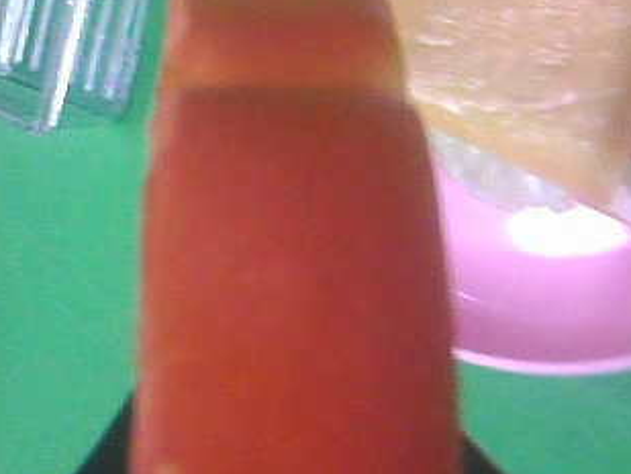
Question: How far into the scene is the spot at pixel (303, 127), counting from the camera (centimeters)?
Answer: about 6.6cm

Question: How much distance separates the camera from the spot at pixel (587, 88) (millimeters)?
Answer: about 277mm

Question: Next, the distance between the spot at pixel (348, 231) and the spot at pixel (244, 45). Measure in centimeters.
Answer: about 1.7cm

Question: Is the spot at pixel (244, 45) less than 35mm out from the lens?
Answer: no

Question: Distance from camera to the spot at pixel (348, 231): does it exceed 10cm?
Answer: no

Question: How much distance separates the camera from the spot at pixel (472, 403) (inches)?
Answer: about 12.9in

